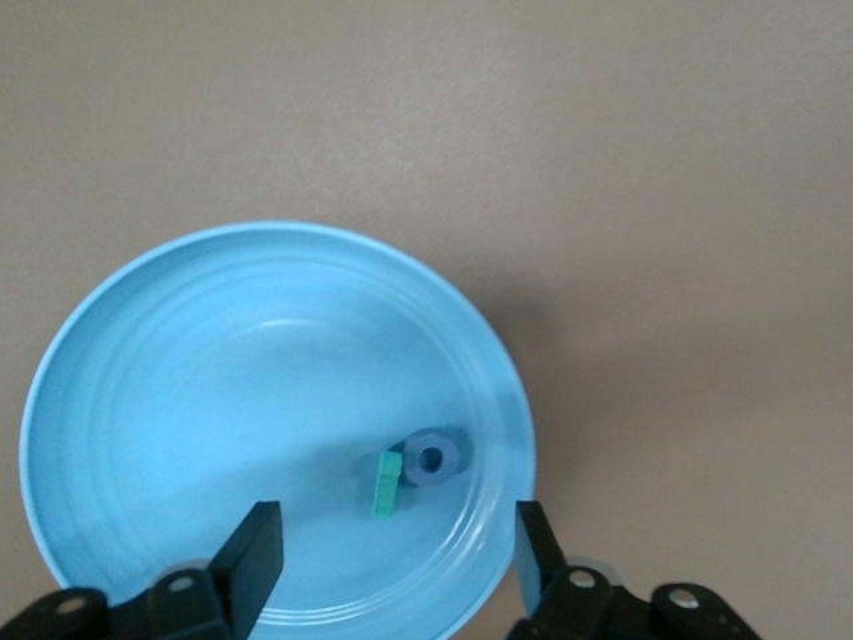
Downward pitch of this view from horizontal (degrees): 81
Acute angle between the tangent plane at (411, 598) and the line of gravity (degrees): 65
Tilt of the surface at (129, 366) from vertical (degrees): 63
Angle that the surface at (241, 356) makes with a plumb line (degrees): 88
